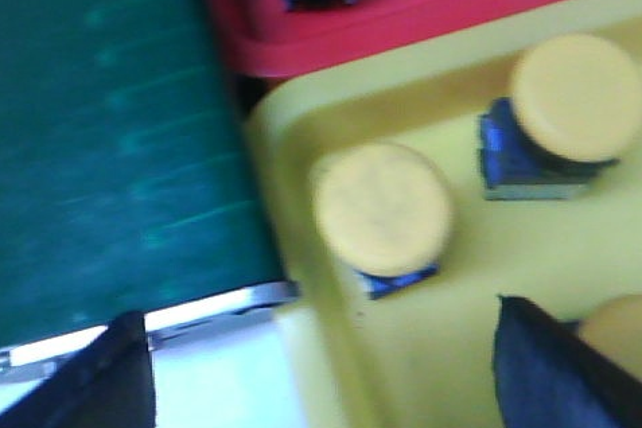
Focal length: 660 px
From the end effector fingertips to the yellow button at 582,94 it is 12 centimeters.
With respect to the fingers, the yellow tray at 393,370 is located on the right.
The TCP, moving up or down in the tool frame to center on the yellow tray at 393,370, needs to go 8 centimeters down.
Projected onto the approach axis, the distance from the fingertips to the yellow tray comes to 11 centimeters.
